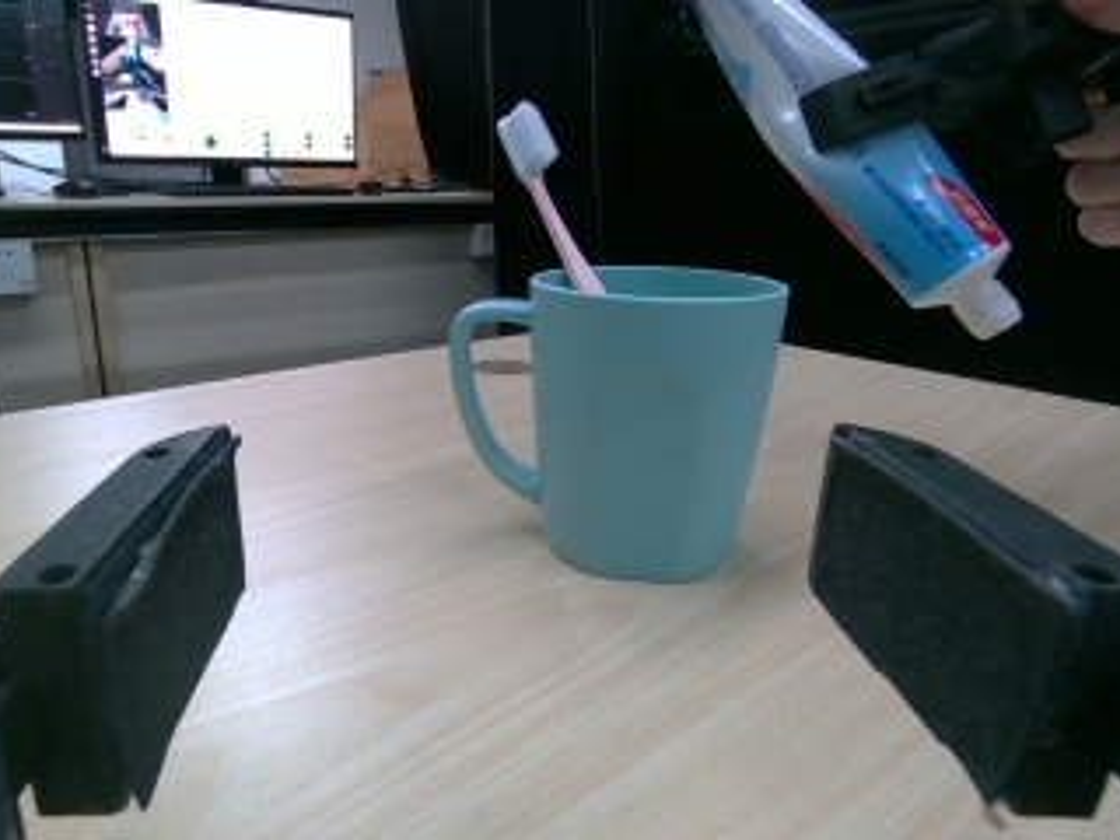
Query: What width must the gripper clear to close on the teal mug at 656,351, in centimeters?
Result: 10.8 cm.
